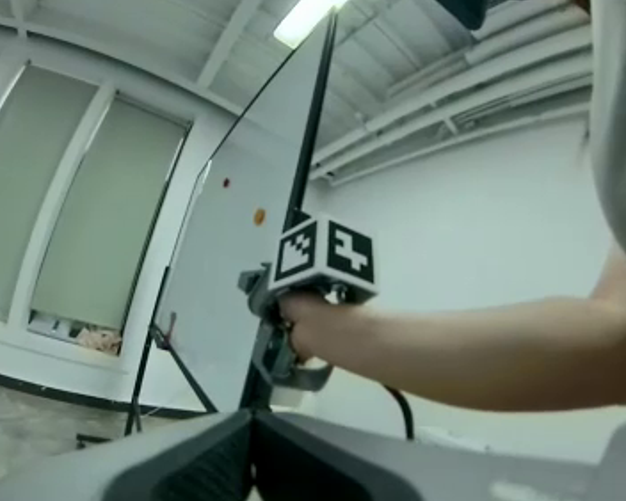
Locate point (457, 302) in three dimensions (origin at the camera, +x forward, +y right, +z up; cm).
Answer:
(157.1, 87.2, -29.1)

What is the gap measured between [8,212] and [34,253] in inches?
15.84

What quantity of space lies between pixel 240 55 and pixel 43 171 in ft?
5.617

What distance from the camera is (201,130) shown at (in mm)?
2111

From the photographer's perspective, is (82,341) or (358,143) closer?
(82,341)

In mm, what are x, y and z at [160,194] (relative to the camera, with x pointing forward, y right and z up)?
(1887, -1175, 477)

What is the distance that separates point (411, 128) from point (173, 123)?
188.3 centimetres

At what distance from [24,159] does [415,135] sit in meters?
3.024

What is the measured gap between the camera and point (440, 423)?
4.333 ft

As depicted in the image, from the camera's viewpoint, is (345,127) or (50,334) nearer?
(50,334)

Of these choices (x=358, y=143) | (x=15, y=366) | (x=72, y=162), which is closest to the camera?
(x=15, y=366)

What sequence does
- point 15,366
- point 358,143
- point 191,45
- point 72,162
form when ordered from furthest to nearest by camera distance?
1. point 358,143
2. point 191,45
3. point 72,162
4. point 15,366

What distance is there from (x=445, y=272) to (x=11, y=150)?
3.140 metres

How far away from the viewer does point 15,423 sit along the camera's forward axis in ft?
2.189

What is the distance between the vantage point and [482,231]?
1620 millimetres

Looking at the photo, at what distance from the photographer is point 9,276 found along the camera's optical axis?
107.4cm

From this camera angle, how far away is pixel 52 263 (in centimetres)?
128.9

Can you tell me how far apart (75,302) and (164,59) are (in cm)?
202.7

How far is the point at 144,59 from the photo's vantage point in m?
1.600

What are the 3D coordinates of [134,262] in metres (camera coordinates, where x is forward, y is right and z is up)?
(1.689, -1.305, -0.063)

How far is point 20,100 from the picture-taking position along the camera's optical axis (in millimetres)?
1171

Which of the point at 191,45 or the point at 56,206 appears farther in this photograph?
the point at 191,45

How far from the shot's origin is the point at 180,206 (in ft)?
6.342
